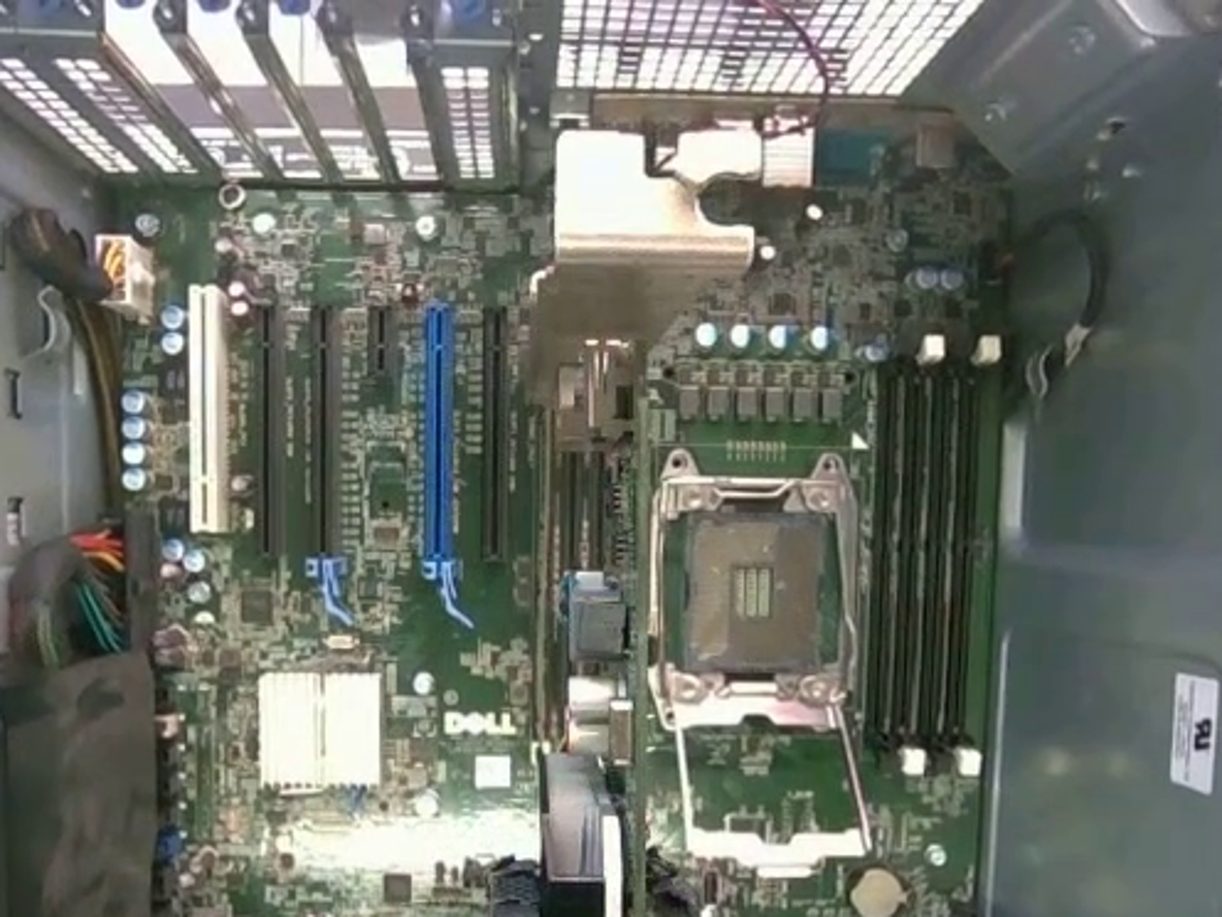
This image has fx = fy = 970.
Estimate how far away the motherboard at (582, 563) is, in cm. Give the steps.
Actual size ≈ 30.2 cm
Endpoints: (162, 578), (987, 549)
Size in pixels = √((987 - 162)² + (578 - 549)²) = 826 px
Depth = focal length · actual size / size in pixels = 970 · 30.2 / 826 = 35.5 cm
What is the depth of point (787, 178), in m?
0.320
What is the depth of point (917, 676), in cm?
35.9
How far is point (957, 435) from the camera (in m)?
0.353
